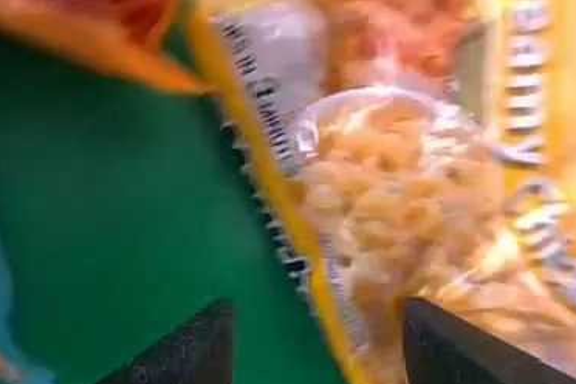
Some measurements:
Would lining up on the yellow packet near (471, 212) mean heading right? Yes.
